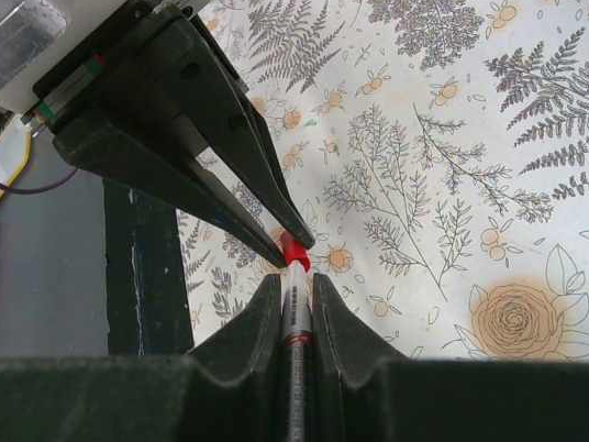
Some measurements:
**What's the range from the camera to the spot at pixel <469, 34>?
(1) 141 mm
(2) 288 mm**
(2) 288 mm

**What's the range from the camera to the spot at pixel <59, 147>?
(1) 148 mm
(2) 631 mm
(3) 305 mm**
(1) 148 mm

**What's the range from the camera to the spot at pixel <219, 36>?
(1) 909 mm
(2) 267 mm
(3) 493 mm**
(3) 493 mm

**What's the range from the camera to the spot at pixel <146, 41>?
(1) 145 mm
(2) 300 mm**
(1) 145 mm

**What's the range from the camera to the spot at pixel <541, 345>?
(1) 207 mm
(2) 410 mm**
(1) 207 mm

